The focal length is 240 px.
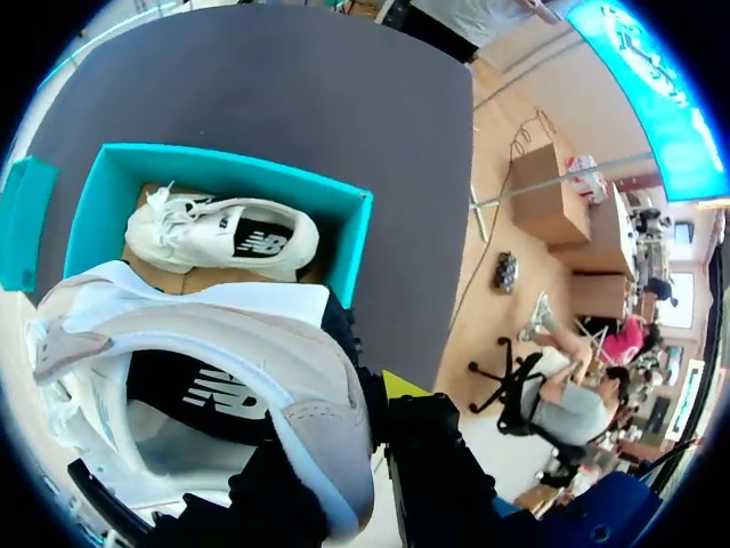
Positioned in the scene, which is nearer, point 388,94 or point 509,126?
point 388,94

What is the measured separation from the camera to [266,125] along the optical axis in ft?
1.06

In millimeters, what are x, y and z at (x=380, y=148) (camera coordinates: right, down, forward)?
(31, -231, 383)

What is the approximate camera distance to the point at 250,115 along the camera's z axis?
1.029ft

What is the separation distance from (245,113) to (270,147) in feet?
0.32

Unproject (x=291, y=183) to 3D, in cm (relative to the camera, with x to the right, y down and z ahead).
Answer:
(-7.3, -9.8, 22.5)

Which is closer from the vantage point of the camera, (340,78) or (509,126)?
(340,78)

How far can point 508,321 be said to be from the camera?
58.21 inches

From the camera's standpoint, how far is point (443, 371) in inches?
51.62

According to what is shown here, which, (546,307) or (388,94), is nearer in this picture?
(388,94)

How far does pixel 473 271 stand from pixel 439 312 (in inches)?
43.86

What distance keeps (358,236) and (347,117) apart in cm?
29.2

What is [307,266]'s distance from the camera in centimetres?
33.6

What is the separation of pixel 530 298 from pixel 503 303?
369mm

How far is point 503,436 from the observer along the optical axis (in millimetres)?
1518

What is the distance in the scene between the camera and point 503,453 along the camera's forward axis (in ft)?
5.05

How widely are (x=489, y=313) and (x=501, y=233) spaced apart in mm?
560

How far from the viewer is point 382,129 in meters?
0.39

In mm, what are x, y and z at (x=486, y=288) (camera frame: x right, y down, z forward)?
(794, 55, 1412)

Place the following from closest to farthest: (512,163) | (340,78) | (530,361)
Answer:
(340,78) < (530,361) < (512,163)

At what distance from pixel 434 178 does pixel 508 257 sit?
1.27m

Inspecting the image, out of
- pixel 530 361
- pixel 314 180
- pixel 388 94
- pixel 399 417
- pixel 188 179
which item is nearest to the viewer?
pixel 399 417

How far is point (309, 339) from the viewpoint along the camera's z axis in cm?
8.5
